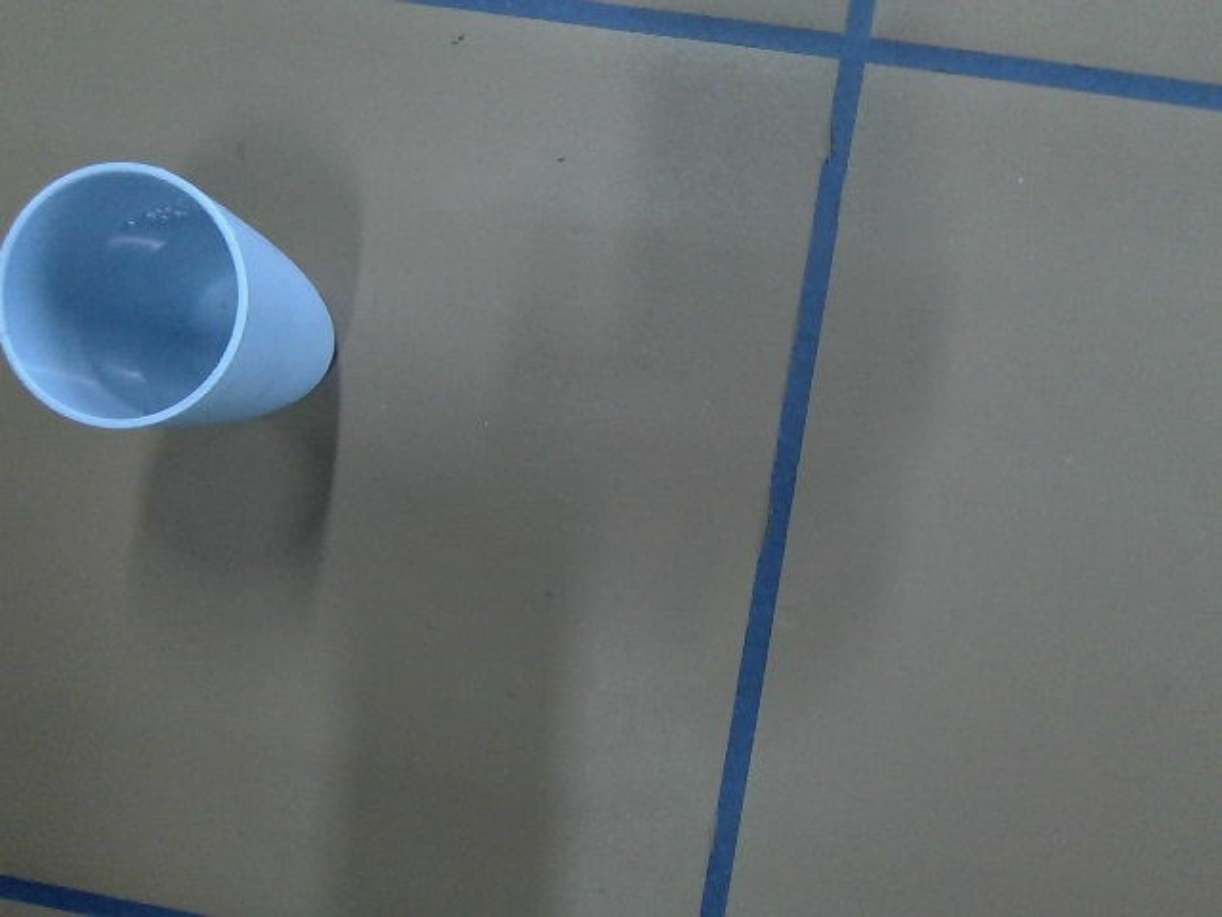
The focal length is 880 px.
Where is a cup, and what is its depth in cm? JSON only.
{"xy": [149, 314], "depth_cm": 32.1}
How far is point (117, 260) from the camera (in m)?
0.303
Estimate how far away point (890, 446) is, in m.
0.351
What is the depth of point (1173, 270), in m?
0.345
